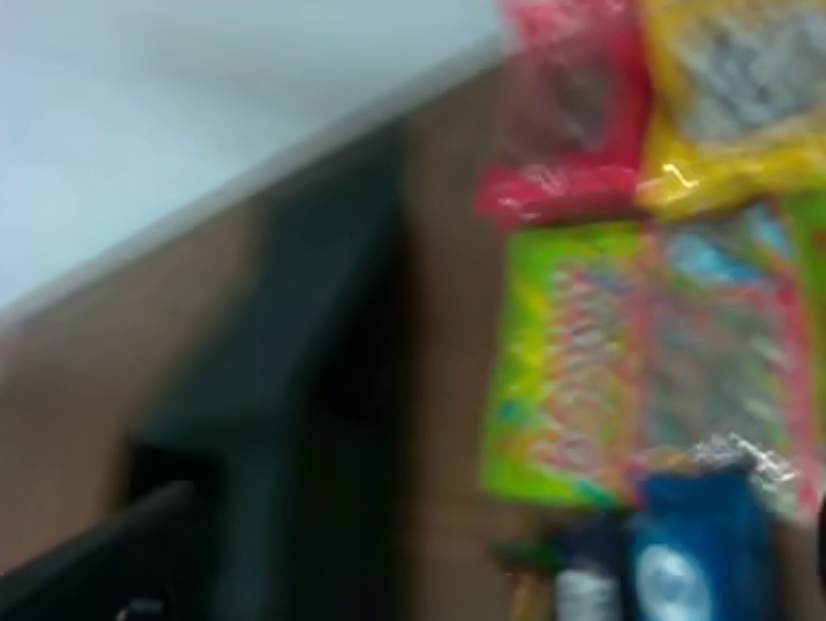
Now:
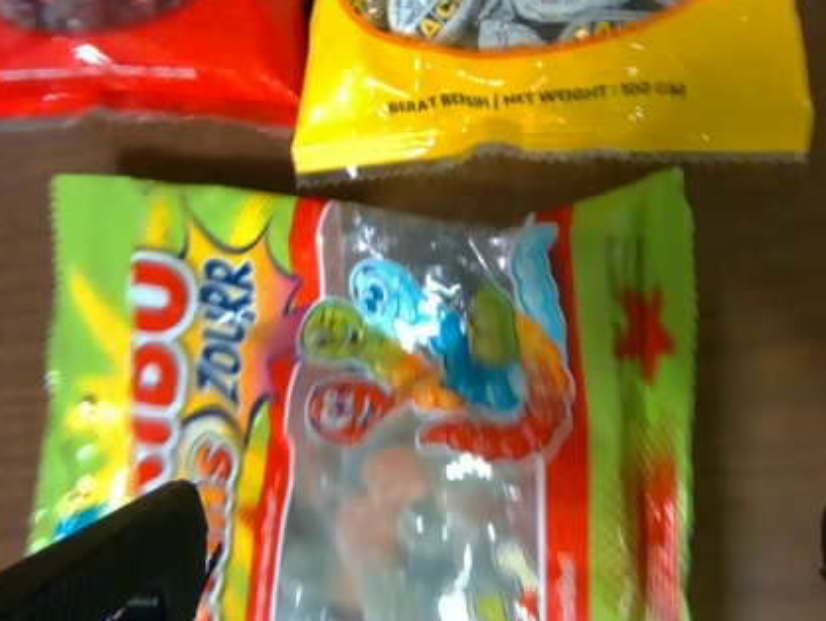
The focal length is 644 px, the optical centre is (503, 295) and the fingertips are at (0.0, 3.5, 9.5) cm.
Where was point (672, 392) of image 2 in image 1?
out of view
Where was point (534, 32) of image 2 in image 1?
[751, 126]
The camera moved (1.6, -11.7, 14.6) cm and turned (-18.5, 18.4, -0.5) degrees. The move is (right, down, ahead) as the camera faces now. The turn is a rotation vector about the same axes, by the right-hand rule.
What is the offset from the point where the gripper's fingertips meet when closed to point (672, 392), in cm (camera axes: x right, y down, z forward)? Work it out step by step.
Match in image 1: out of view, so can't triangulate
Depth ≈ 11.9 cm
Right of the camera = (x − centre x) × depth ÷ focal length = (672 − 503) × 11.9 ÷ 644 = 3.1 cm
Down from the camera = (y − centre y) × depth ÷ focal length = (392 − 295) × 11.9 ÷ 644 = 1.8 cm
From the fingertips = (right, down, depth) − fingertips = (3.1, 1.8, 11.9) − (0.0, 3.5, 9.5) = (3.1, -1.7, 2.4) cm
Would the fingertips close on that exact spot? no
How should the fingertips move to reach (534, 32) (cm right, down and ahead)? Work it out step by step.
Match in image 1: (751, 126)
Lens distortion: small
Corrected for the turn = (751, 126) rotated by (18.5, -18.4, 0.5) degrees = (553, -103)
Shift in y = -103 − 32 = -135 px
Pixels from centre = -103 − 295 = -398 px
Depth = (focal length × move down − pixels from centre × move ahead) ÷ shift = (644 × (-11.7) − (-398) × 14.6) ÷ (-135) = (-7534.8 − (-5810.8)) ÷ (-135) = -1724 ÷ (-135) = 12.8 cm
Right of the camera = (x − centre x) × depth ÷ focal length = (534 − 503) × 12.8 ÷ 644 = 0.6 cm
Down from the camera = (y − centre y) × depth ÷ focal length = (32 − 295) × 12.8 ÷ 644 = -5.2 cm
From the fingertips = (right, down, depth) − fingertips = (0.6, -5.2, 12.8) − (0.0, 3.5, 9.5) = (0.6, -8.7, 3.3) cm
Would the fingertips close on that exact spot? no
